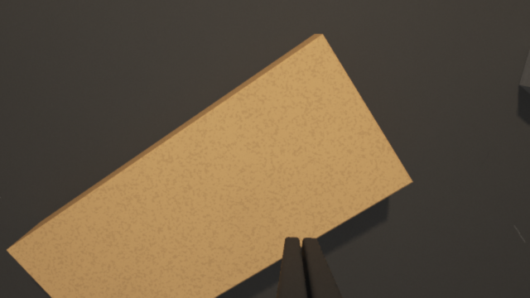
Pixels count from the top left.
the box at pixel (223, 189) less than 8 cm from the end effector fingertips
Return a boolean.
True
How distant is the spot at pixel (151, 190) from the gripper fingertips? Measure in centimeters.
6.7
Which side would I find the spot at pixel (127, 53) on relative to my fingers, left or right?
left
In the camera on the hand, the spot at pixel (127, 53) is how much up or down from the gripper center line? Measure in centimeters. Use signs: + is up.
5.9
